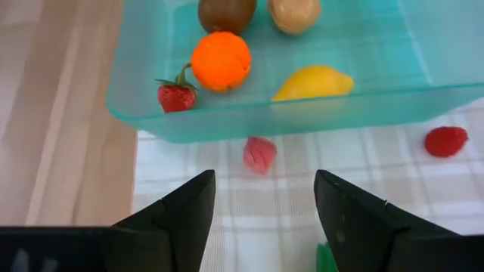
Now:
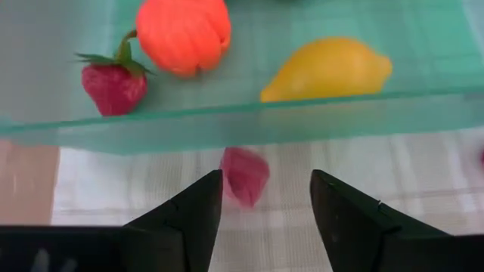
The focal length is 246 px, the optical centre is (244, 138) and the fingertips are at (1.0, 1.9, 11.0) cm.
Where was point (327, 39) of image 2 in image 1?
[313, 66]
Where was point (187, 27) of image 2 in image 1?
[222, 61]
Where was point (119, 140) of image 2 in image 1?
[177, 130]
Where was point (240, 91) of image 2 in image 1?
[257, 101]
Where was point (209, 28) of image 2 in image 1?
[236, 61]
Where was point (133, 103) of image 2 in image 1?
[188, 109]
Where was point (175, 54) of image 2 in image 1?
[215, 77]
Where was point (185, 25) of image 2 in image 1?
[221, 59]
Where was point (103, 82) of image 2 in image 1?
[171, 96]
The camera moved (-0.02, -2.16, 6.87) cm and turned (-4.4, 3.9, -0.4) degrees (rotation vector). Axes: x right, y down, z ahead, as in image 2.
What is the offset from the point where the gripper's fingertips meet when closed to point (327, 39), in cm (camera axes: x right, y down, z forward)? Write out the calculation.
In image 1: (313, 66)
Lens distortion: small
Corrected for the turn = (313, 66) rotated by (4.4, -3.9, 0.4) degrees = (297, 47)
Shift in x = 297 − 327 = -30 px
Pixels from centre = 297 − 244 = 53 px
Depth = (focal length × move right − pixels from centre × move ahead) ÷ shift = (246 × (-0.02) − 53 × 6.87) ÷ (-30) = (-4.92 − 364.11) ÷ (-30) = -369.03 ÷ (-30) = 12.3 cm
Right of the camera = (x − centre x) × depth ÷ focal length = (327 − 244) × 12.3 ÷ 246 = 4.2 cm
Down from the camera = (y − centre y) × depth ÷ focal length = (39 − 138) × 12.3 ÷ 246 = -5.0 cm
From the fingertips = (right, down, depth) − fingertips = (4.2, -5.0, 12.3) − (1.0, 1.9, 11.0) = (3.2, -6.9, 1.3) cm
Between the fingers? no
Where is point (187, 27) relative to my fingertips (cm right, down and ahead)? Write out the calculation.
In image 1: (222, 61)
Lens distortion: small, but the point shifts too little to triangulate reliably
Estimated depth ≈ 12.4 cm
Right of the camera = (x − centre x) × depth ÷ focal length = (187 − 244) × 12.4 ÷ 246 = -2.9 cm
Down from the camera = (y − centre y) × depth ÷ focal length = (27 − 138) × 12.4 ÷ 246 = -5.6 cm
From the fingertips = (right, down, depth) − fingertips = (-2.9, -5.6, 12.4) − (1.0, 1.9, 11.0) = (-3.9, -7.5, 1.4) cm
Between the fingers? no
